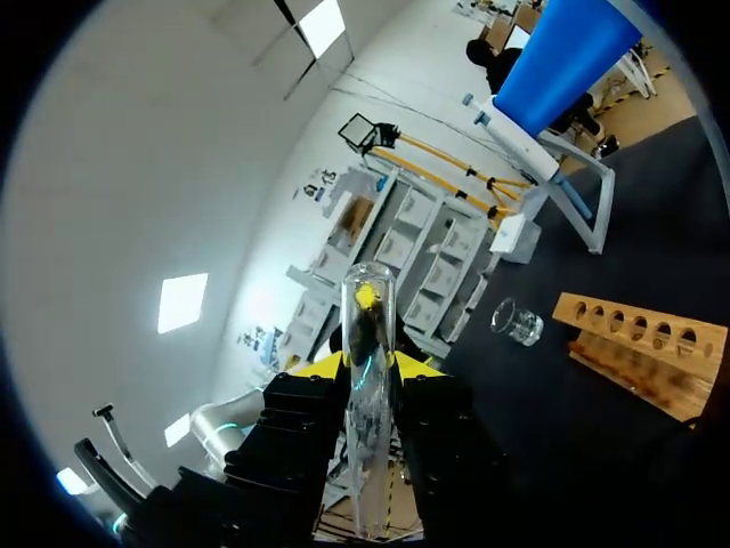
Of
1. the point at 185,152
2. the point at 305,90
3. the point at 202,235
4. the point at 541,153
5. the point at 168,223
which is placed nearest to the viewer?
the point at 541,153

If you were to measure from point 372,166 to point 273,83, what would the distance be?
1.298 m

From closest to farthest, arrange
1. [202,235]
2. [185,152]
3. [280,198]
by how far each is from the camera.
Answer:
[185,152]
[202,235]
[280,198]

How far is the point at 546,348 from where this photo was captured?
11.74 inches

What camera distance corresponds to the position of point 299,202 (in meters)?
2.461

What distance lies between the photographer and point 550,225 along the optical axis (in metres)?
0.435

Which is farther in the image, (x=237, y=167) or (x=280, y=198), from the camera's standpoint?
(x=280, y=198)

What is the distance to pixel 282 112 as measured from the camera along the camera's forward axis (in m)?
1.893

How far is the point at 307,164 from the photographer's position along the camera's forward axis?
2.422 metres

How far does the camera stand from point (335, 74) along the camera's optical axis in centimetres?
220.0

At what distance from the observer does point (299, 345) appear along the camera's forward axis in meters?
2.043

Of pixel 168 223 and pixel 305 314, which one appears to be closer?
pixel 168 223

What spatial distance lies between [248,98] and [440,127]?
1.903 m

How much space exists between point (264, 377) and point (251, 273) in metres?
1.207

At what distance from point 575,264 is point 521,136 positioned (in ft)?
0.824

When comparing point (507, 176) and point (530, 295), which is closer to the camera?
point (530, 295)

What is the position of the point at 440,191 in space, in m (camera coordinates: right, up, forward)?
(0.560, 0.597, 1.784)

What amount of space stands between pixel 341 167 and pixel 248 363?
8.868 ft

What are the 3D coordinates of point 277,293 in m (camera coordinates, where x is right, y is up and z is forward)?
(-1.041, -0.306, 2.572)

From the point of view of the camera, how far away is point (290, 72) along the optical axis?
5.250 ft

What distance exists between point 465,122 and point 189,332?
12.702 ft

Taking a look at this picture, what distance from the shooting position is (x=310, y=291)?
2027 mm

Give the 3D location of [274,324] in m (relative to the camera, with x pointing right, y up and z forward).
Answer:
(-1.120, -0.678, 2.610)
